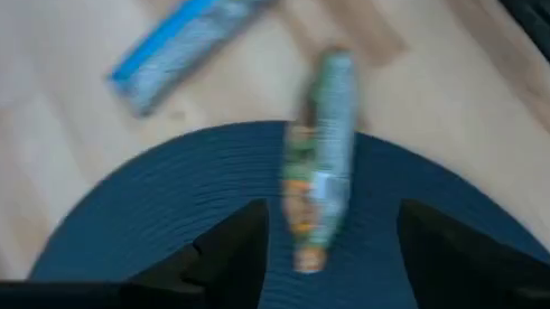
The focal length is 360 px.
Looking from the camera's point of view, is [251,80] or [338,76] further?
[251,80]

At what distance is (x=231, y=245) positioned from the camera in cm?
7.5

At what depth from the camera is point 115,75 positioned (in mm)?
244

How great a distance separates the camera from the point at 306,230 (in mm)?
200

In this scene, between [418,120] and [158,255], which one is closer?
[418,120]

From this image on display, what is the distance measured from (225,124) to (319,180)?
0.08 metres

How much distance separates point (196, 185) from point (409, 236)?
0.572 ft

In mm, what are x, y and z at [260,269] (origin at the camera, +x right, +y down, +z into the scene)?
(-4, 29, 93)

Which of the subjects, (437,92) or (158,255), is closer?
(437,92)

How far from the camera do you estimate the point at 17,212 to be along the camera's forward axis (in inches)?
10.80

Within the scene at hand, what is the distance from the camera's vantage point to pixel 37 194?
0.889ft

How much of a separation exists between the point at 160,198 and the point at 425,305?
0.20m

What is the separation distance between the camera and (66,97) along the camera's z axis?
268mm

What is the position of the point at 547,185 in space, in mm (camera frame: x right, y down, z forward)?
(151, 17, 188)

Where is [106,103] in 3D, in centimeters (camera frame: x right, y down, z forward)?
(-11.7, -3.6, 26.1)

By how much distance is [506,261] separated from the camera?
63 millimetres

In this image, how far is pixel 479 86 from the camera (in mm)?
201

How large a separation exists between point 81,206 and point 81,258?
0.04 m

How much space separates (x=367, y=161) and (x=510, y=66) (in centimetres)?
9.8

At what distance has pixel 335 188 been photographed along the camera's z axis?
0.641ft

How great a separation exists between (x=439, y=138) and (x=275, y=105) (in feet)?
0.34
